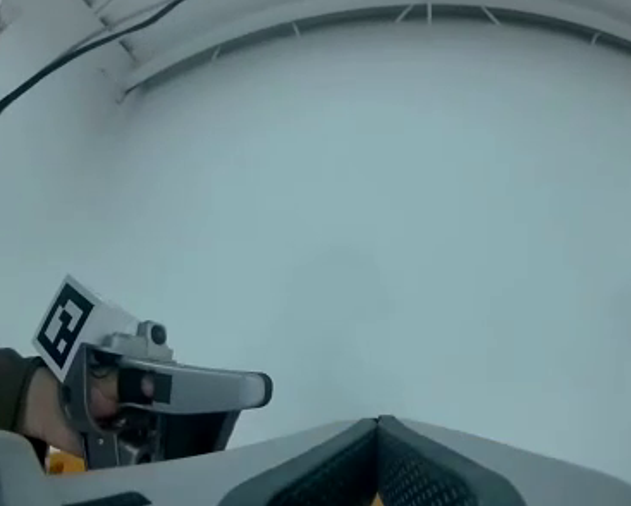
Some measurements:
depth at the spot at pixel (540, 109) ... 0.721 meters
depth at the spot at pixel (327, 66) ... 1.134 meters
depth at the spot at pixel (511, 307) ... 0.545 meters
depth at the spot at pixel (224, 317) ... 0.829 meters
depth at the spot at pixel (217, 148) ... 1.139 meters
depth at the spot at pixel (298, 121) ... 1.036 meters
